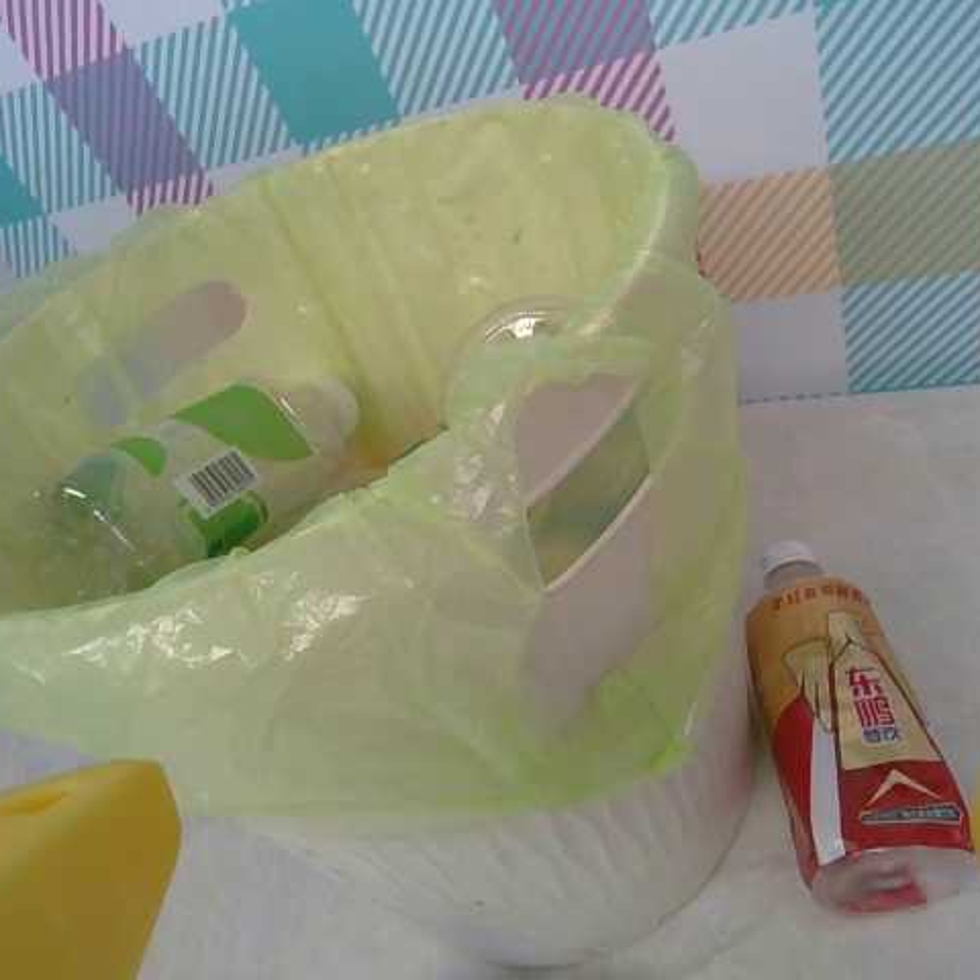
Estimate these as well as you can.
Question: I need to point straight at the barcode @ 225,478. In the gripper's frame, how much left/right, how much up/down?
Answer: Left 125 millimeters; down 54 millimeters.

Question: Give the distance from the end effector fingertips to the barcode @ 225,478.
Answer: 241 millimeters.

